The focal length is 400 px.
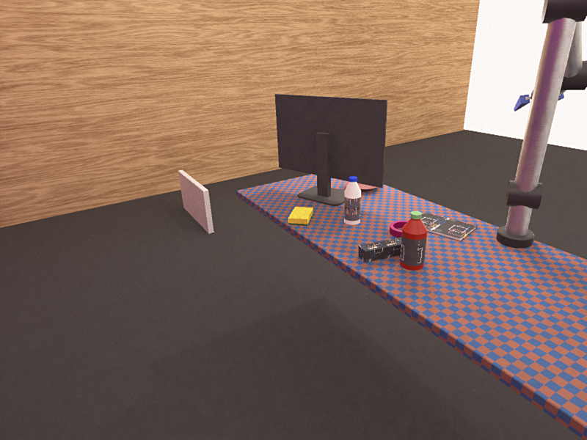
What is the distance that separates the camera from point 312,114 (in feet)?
5.479

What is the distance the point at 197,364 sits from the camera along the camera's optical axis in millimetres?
1864

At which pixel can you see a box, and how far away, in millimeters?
(380, 250), 1224 millimeters

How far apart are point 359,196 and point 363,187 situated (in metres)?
0.414

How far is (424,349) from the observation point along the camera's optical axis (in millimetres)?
1897

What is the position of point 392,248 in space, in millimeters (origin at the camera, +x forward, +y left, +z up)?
(1237, -306, -89)

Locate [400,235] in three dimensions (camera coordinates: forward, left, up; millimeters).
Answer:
(1364, -362, -53)

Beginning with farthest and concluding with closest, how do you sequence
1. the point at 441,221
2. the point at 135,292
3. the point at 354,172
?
1. the point at 135,292
2. the point at 354,172
3. the point at 441,221

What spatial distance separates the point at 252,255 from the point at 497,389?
1676 millimetres

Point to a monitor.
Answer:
[332,141]

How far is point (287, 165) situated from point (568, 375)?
1329mm

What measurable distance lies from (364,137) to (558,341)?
0.939 m

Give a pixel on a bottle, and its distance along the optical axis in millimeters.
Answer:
(352, 202), 1449 millimeters

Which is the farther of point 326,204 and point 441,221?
point 326,204

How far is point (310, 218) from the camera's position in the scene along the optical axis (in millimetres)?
1526

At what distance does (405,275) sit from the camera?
1151 millimetres

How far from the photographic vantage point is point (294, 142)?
1.781m

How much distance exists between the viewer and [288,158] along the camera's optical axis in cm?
183.5

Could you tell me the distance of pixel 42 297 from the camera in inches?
95.89
